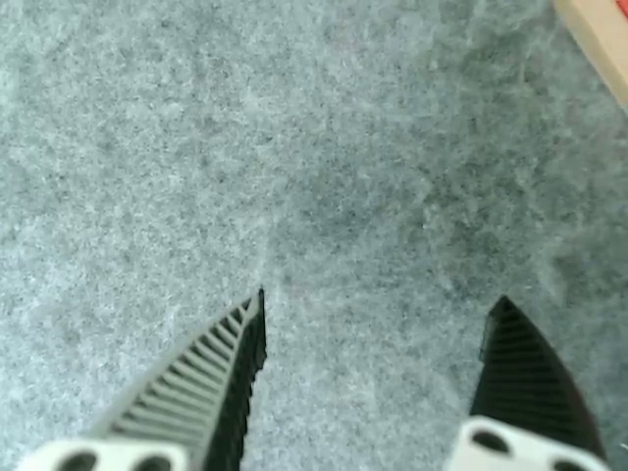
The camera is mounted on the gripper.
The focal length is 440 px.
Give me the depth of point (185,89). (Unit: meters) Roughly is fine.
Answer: 0.16
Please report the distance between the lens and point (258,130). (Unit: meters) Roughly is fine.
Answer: 0.16
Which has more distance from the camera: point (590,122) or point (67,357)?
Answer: point (67,357)
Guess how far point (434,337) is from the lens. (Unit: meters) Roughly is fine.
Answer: 0.15
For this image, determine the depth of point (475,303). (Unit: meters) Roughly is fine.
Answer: 0.15
